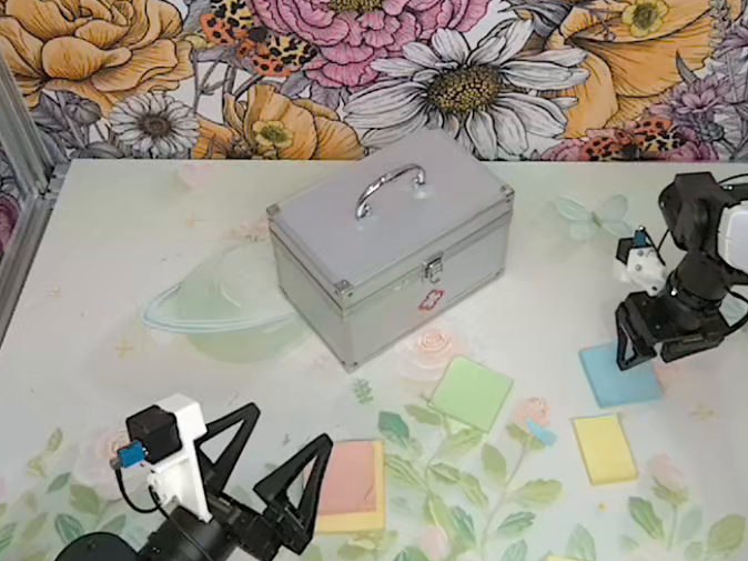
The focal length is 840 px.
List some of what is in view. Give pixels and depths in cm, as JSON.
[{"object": "clear glass bowl", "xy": [239, 308], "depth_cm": 108.0}]
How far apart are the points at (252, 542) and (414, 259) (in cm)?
39.3
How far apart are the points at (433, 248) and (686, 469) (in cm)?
37.6
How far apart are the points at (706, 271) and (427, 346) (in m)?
0.36
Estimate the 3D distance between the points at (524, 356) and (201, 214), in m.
0.49
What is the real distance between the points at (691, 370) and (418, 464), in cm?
34.7
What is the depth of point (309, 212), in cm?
97.1
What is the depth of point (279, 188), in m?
1.22
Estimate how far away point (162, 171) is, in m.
1.26
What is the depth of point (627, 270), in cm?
97.3
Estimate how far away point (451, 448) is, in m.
0.96
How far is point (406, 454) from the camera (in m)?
0.95
